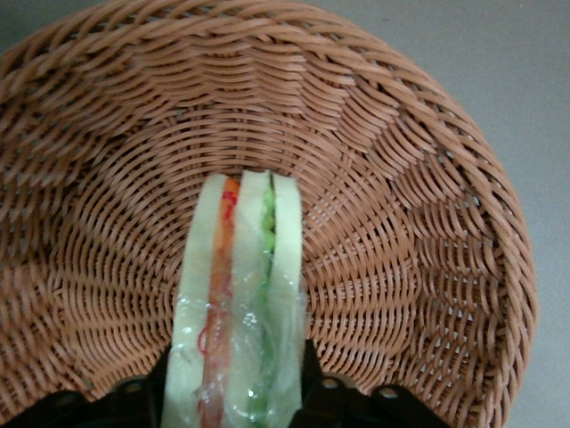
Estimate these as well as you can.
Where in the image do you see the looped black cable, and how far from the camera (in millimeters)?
I can't spot any looped black cable.
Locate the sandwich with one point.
column 239, row 312
